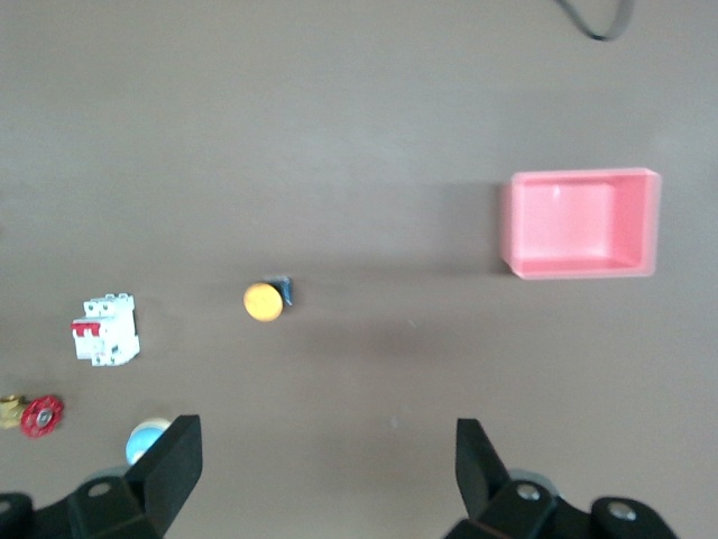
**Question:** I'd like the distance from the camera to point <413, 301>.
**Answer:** roughly 0.541 m

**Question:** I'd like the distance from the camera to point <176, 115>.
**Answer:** roughly 0.511 m

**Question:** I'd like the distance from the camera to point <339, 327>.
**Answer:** roughly 0.548 m

